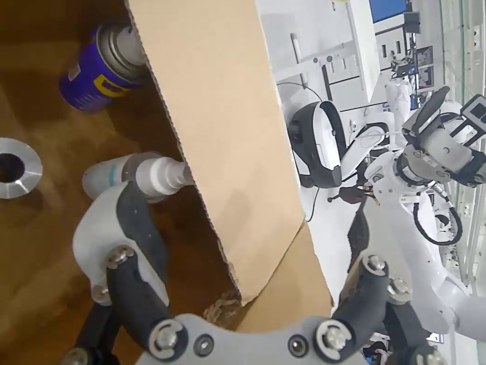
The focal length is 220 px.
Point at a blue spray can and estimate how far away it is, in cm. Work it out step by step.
Position in the image: (109, 67)
Edge pixels: (81, 51), (131, 88)
Size in the image = √((131 - 81)² + (88 - 51)²) = 62 px
Real size ≈ 4.2 cm
Depth = focal length · real size / size in the image = 220 · 4.2 / 62 = 14.9 cm
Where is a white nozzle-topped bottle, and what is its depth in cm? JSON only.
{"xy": [159, 176], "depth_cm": 14.4}
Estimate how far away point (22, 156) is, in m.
0.135
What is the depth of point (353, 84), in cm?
260.6
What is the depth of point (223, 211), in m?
0.130
